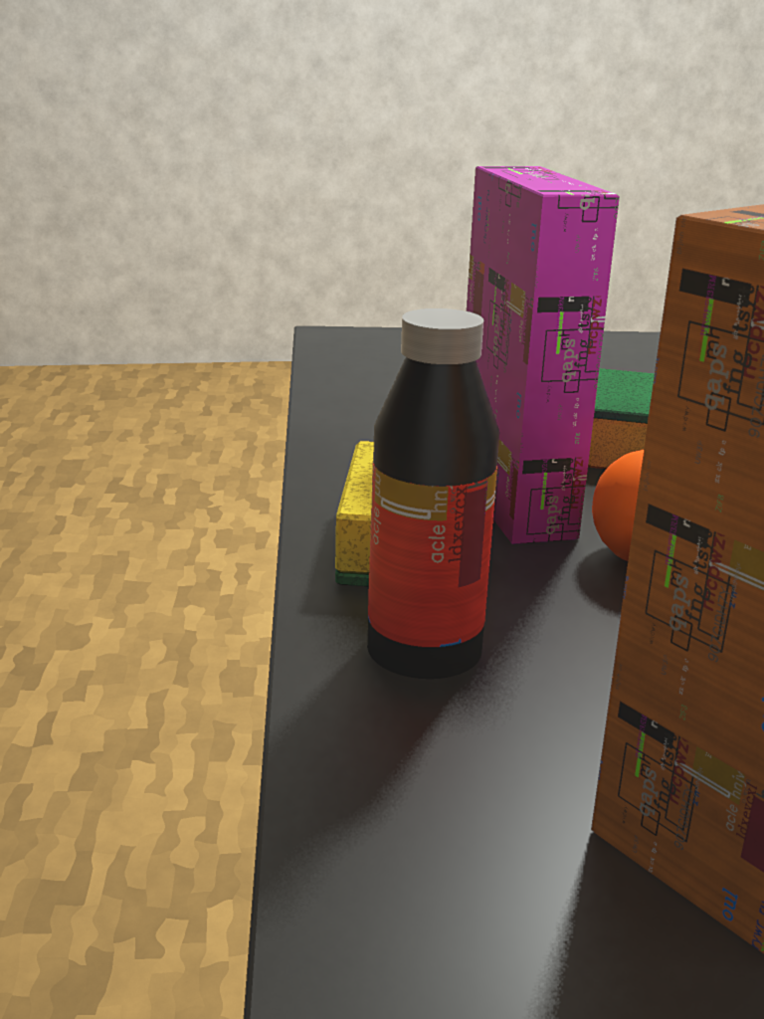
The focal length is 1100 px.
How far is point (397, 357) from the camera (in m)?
0.850
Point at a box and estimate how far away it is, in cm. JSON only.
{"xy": [540, 336], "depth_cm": 51.0}
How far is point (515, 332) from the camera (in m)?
0.527
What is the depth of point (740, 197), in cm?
327.2
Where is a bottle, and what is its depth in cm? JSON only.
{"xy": [433, 502], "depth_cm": 40.7}
